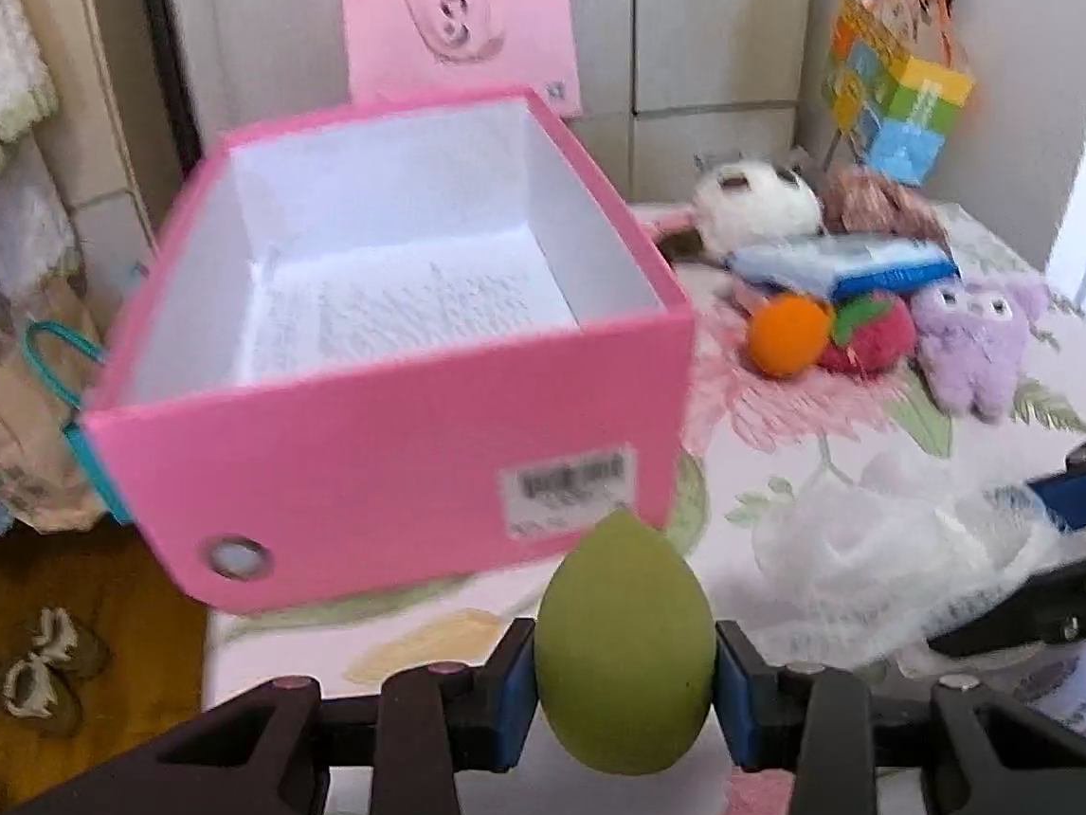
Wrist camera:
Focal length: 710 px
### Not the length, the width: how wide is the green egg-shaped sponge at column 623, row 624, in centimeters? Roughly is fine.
3 centimeters

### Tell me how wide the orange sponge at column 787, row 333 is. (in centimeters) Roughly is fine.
4 centimeters

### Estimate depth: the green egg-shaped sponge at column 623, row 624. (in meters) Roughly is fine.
0.13 meters

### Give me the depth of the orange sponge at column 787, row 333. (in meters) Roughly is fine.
0.34 meters

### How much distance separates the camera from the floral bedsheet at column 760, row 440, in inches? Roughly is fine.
13 inches

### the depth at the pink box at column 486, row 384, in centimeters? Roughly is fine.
21 centimeters

